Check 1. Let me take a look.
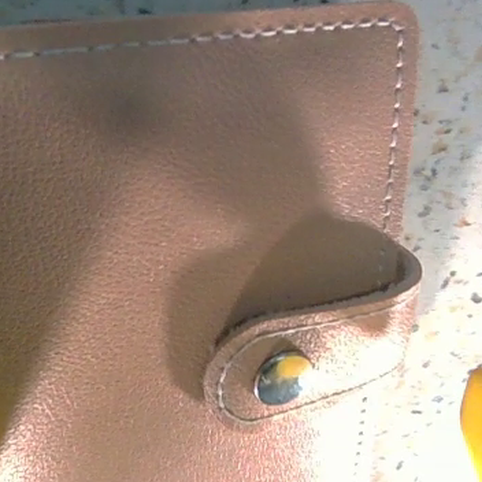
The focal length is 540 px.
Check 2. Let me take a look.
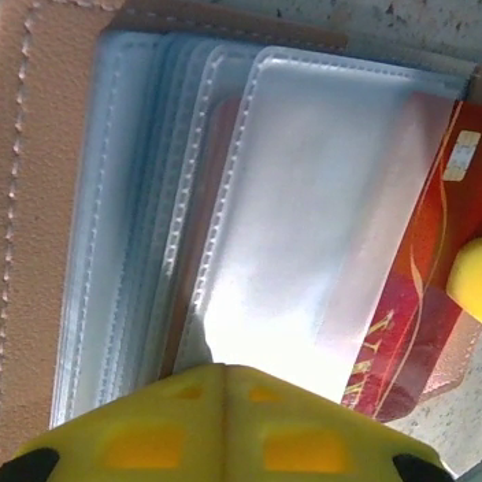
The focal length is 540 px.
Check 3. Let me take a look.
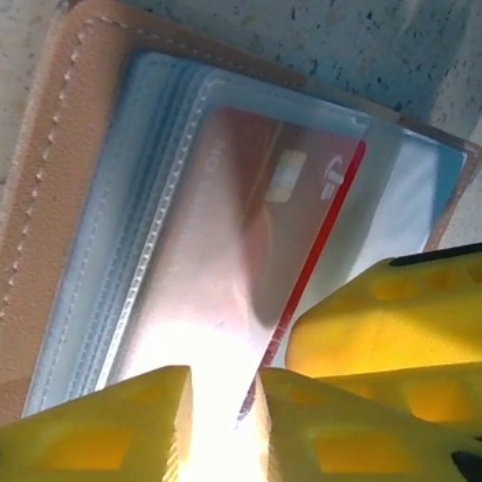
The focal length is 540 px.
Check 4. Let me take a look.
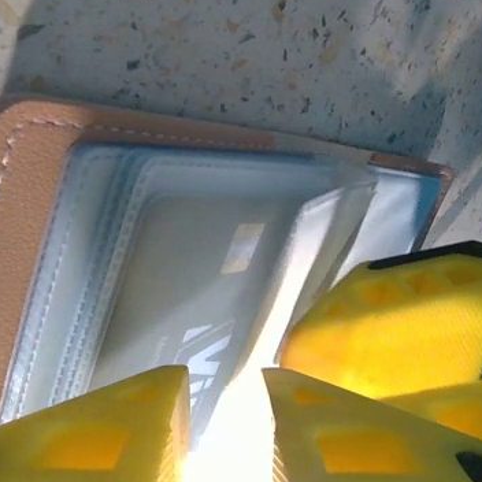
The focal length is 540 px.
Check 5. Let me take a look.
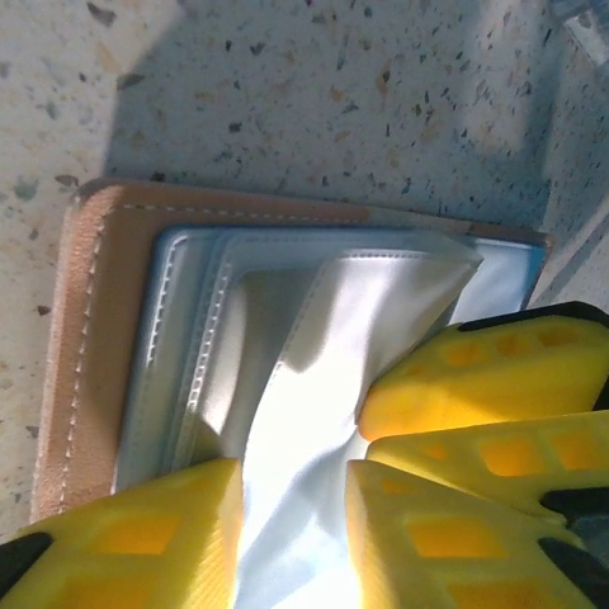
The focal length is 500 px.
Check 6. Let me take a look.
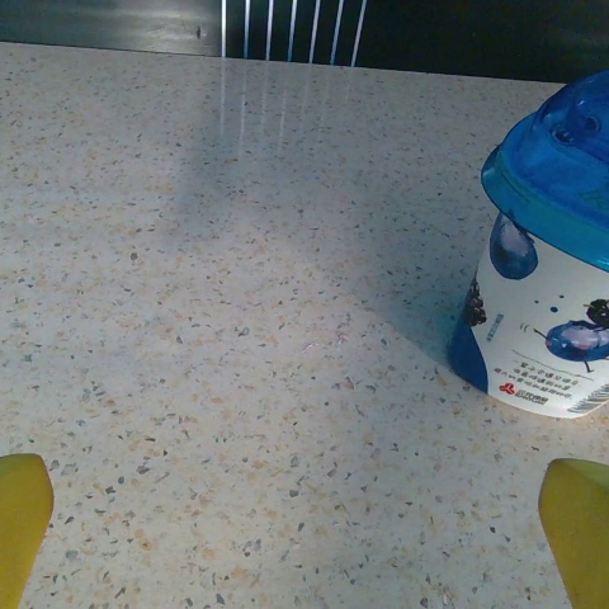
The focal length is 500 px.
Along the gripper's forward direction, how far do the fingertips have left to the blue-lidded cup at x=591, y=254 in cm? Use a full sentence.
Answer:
In the pointing direction, the distance still to close between the jaws and the blue-lidded cup at x=591, y=254 is 5.7 centimeters.
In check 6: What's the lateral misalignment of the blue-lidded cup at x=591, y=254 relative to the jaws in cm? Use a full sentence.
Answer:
To line the gripper up with the blue-lidded cup at x=591, y=254, it needs to move 7.9 centimeters right.
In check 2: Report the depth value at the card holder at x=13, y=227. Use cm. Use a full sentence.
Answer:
Seen from the camera, the card holder at x=13, y=227 lies at a depth of 7.1 centimeters.
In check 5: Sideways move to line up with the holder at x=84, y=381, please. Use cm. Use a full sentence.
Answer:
Lining my fingers up with the holder at x=84, y=381 takes a sideways move of 3.0 centimeters left.
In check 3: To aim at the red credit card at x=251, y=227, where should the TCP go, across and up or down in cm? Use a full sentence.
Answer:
To center the red credit card at x=251, y=227 on the tool axis, the gripper moves 0.5 centimeters right and 2.0 centimeters up.
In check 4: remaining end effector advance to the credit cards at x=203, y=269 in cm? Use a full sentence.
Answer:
The gripper's remaining advance to be level with the credit cards at x=203, y=269 is 1.6 centimeters.
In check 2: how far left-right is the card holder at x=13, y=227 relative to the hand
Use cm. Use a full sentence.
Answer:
The left/right displacement of the card holder at x=13, y=227 relative to the tool tip is 2.8 centimeters left.
